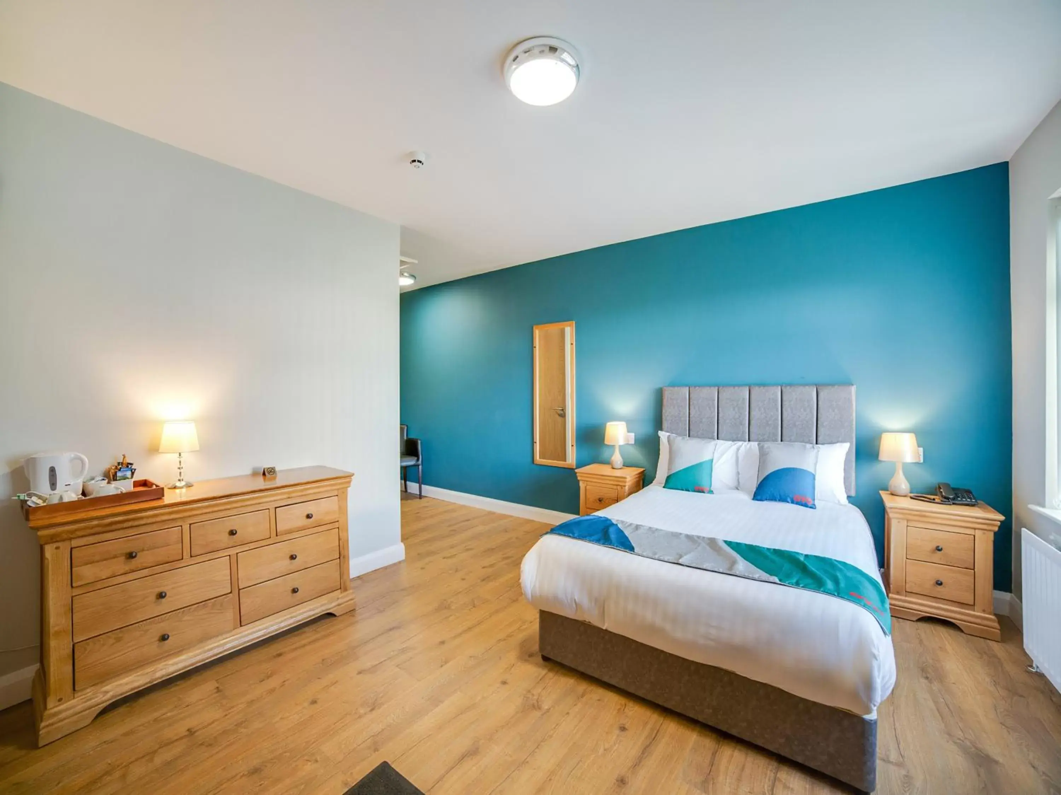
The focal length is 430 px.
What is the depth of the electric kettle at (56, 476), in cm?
188.8
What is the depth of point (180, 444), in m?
2.268
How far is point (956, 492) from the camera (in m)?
2.592
